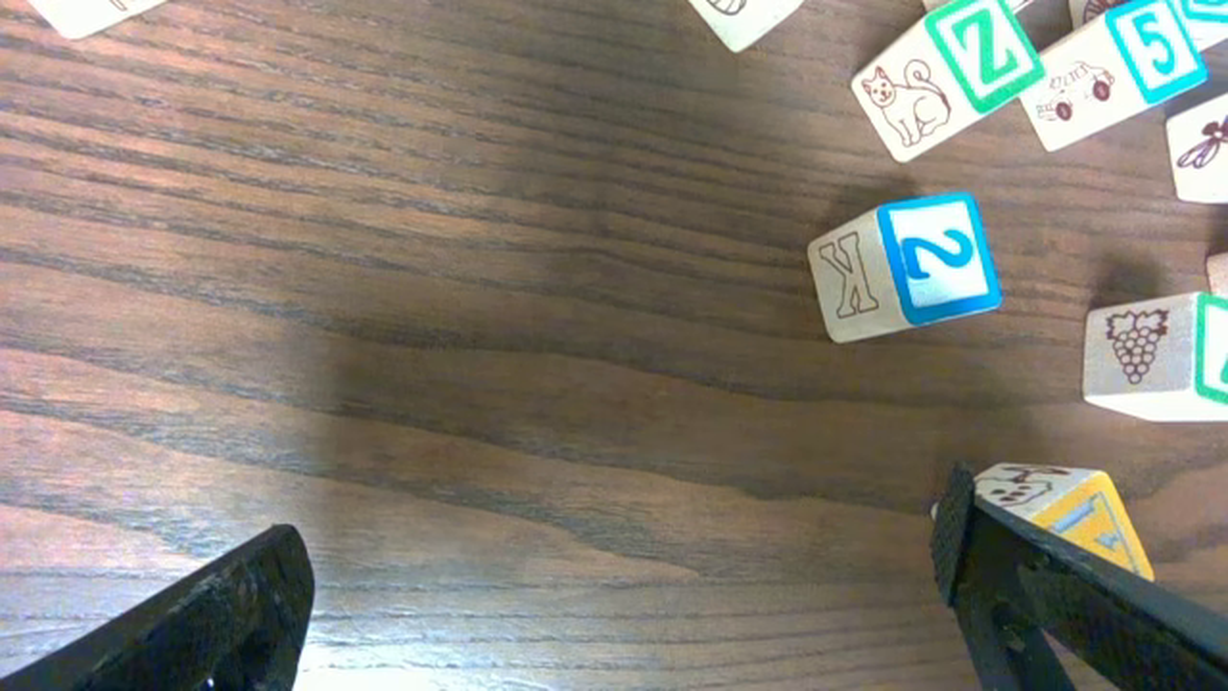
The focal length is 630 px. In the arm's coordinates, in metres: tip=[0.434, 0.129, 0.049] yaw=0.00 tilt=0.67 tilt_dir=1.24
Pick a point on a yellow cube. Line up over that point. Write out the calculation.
Yellow cube: pixel (1063, 517)
Spot straight below the gripper: (549, 534)
Offset right in the picture ≈ 0.119 m
Offset up in the picture ≈ 0.005 m
Picture right, in the arm's axes = (cos(yaw), sin(yaw)) = (cos(0.00), sin(0.00)) = (1.000, 0.000)
Picture up, in the arm's axes = (-sin(yaw), cos(yaw)) = (0.000, 1.000)
Move = offset right * picture right + offset up * picture up = 0.119 * (1.000, 0.000) + 0.005 * (0.000, 1.000) = (0.119, 0.005) m
Target = tip + move = (0.434, 0.129) + (0.119, 0.005) = (0.553, 0.134) m
Length of the move = sqrt(0.119^2 + 0.005^2) = 0.119 m
Lined up before the move (within 0.02 m)? 0.119 >= 0.02, so no
